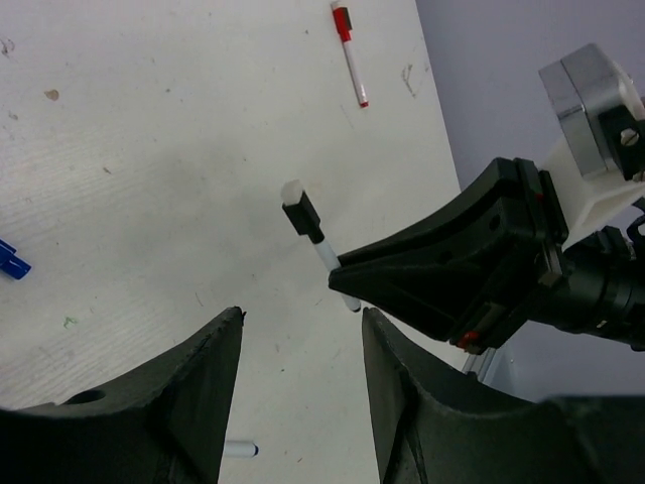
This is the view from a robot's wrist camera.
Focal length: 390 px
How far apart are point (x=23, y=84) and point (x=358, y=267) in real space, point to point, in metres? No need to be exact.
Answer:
0.21 m
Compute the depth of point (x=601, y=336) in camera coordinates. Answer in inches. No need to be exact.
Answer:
8 in
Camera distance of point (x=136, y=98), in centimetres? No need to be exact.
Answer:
25 cm
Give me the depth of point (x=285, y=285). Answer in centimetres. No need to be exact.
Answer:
34 cm
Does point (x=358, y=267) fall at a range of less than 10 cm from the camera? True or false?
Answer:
false
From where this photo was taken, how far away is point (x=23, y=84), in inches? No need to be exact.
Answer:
8 in
